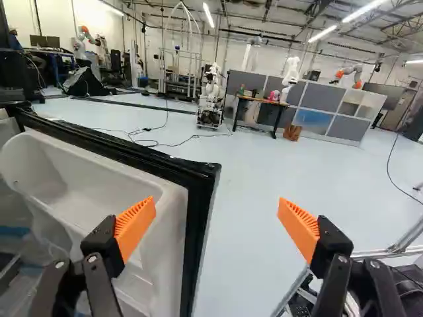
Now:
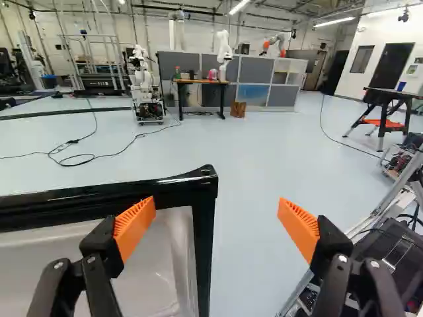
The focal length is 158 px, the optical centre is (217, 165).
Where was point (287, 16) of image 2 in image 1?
[373, 48]
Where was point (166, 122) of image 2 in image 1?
[220, 130]
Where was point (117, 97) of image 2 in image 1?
[188, 103]
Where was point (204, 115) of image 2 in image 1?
[256, 132]
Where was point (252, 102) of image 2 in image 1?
[309, 128]
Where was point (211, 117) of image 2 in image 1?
[262, 134]
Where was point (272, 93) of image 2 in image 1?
[336, 123]
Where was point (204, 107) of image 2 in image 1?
[258, 124]
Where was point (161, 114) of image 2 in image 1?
[217, 122]
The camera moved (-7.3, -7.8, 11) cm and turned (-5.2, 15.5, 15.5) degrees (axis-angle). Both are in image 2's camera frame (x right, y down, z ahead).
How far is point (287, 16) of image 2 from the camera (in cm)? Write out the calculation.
Match in image 1: (373, 48)
Lens distortion: too large to triangulate
Depth by eye ≈ 653.3 cm
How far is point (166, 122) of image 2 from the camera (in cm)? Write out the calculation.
Match in image 1: (220, 130)
Lens distortion: small
With the camera's turn undone = (220, 130) rotated by (5.2, -15.5, -15.5) degrees = (164, 119)
Shift in y = 119 - 122 = -3 px, too small to triangulate
Depth by eye ≈ 304.7 cm
